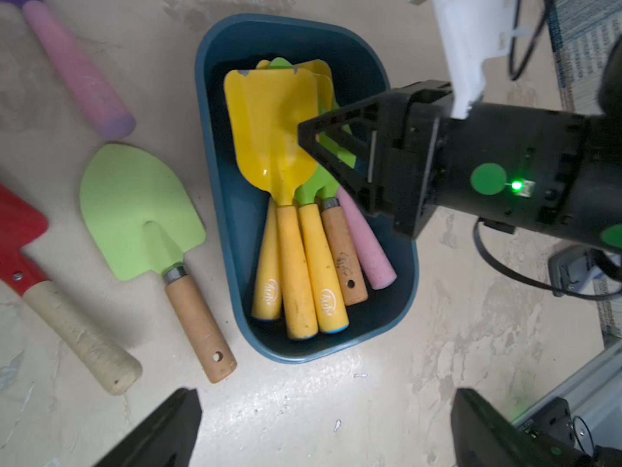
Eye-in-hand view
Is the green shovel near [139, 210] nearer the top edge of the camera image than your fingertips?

Yes.

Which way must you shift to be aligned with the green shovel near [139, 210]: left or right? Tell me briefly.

My answer: left.

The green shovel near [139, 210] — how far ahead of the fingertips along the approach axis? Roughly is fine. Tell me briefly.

That'd be 15 centimeters.

